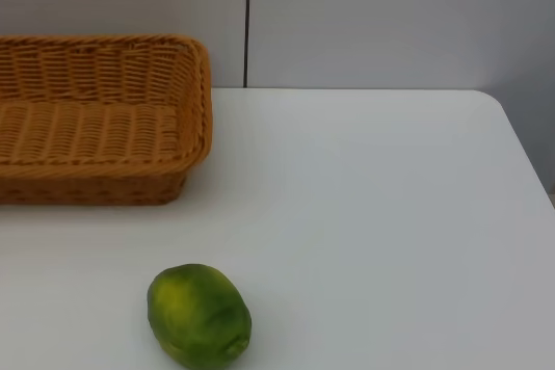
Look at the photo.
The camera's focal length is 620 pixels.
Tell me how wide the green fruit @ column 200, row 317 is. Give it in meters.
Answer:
0.061
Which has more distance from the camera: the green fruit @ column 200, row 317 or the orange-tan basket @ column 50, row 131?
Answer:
orange-tan basket
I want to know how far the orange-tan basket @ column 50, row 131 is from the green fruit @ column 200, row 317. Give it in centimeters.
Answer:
29.9
